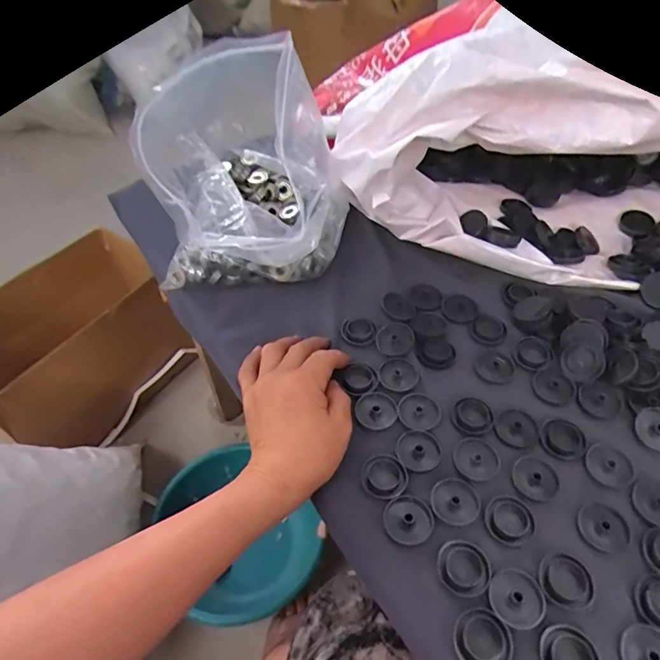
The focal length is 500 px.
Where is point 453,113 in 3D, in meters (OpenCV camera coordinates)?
(0.104, -0.182, 0.424)

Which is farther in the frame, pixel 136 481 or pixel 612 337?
pixel 136 481

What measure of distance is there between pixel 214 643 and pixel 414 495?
20.46 inches

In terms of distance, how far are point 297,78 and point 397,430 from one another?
0.308 m

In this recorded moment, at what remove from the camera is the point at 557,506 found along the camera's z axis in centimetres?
35.5

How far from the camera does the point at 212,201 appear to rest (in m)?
0.502

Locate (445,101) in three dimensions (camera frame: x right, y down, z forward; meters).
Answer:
(0.095, -0.187, 0.413)

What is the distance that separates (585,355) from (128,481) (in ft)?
1.988

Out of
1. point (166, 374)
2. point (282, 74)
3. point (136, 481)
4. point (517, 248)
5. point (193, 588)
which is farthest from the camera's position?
point (166, 374)

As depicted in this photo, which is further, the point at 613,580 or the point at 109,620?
the point at 613,580

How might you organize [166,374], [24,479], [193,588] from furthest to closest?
[166,374] → [24,479] → [193,588]

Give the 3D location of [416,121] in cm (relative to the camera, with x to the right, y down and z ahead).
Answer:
(7.4, -17.8, 43.0)

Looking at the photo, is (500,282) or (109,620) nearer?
(109,620)

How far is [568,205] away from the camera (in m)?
0.570

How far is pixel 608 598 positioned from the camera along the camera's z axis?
316mm

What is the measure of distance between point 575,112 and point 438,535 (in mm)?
338

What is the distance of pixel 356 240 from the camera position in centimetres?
51.7

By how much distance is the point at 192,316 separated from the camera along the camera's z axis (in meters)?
0.499

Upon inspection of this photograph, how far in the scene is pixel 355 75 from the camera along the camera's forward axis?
2.553ft

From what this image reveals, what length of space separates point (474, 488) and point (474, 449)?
0.102 feet

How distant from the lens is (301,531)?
83.0 centimetres

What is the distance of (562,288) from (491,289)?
69 millimetres

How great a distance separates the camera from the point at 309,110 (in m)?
0.430
